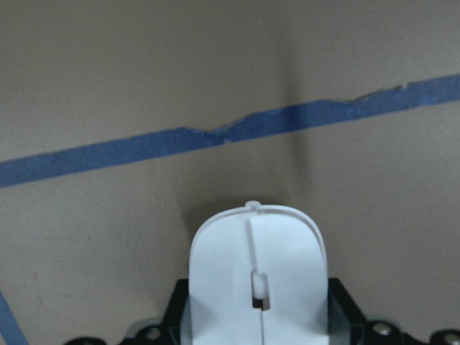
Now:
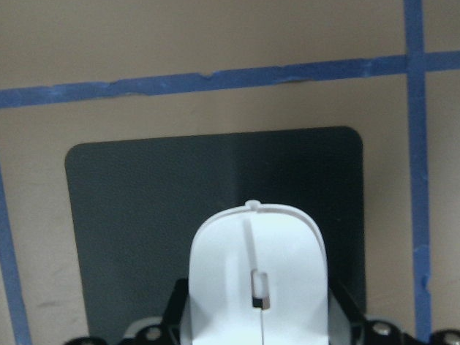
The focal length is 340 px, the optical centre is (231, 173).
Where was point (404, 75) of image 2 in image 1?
out of view
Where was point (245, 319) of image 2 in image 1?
moved
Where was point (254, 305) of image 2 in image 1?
moved
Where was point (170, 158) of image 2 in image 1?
out of view
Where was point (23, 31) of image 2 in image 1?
out of view
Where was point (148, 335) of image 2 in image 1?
on the gripper
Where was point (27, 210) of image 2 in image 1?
out of view
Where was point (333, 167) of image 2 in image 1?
out of view
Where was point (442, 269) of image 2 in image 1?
out of view
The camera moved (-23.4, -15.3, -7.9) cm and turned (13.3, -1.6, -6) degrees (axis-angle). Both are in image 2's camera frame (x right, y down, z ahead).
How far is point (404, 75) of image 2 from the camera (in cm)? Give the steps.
Same point in image 1: out of view, so can't triangulate
Depth by eye ≈ 18.2 cm
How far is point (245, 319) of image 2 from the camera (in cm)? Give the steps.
Same point in image 1: it moved, so can't triangulate
Depth by eye ≈ 13.5 cm
